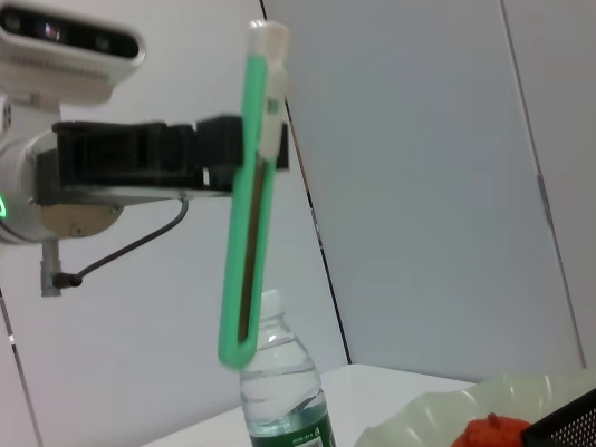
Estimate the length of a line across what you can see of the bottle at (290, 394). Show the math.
True size ≈ 5.8 cm
Endpoints: (242, 406), (320, 387)
Apparent size = √((320 - 242)² + (406 - 387)²) = 80 px
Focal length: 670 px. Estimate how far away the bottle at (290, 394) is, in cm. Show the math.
Depth = focal length · true size / apparent size = 670 · 5.8 / 80 = 48.6 cm
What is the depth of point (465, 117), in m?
0.67
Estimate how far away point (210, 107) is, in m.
0.91
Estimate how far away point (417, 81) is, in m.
0.72
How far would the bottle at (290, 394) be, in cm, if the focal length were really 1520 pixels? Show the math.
Depth = focal length · true size / apparent size = 1520 · 5.8 / 80 = 110.2 cm
